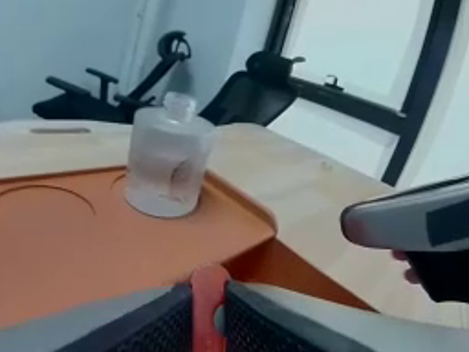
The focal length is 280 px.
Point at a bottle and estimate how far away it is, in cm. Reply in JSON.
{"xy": [165, 156], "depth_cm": 19.4}
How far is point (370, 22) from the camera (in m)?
1.203
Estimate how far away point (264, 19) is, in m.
1.497
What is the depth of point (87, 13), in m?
1.812
